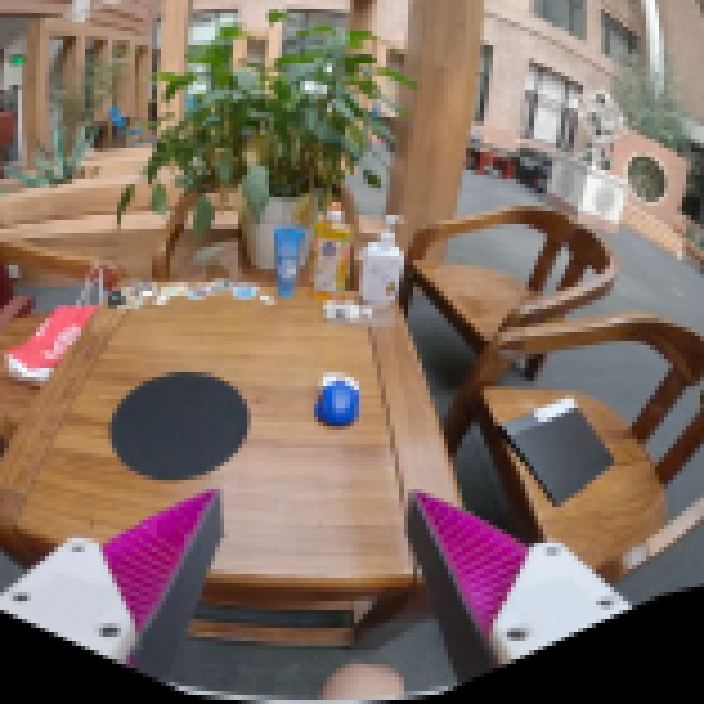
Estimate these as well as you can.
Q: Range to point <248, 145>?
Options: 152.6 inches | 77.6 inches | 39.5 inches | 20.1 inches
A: 39.5 inches
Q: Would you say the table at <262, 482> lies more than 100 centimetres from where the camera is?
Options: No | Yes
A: No
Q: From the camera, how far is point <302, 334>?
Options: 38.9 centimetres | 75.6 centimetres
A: 75.6 centimetres
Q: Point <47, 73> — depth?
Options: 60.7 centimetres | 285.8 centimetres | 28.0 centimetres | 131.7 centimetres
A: 285.8 centimetres
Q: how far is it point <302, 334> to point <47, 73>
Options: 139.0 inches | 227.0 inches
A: 227.0 inches
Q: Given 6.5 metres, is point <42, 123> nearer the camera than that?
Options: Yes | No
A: Yes
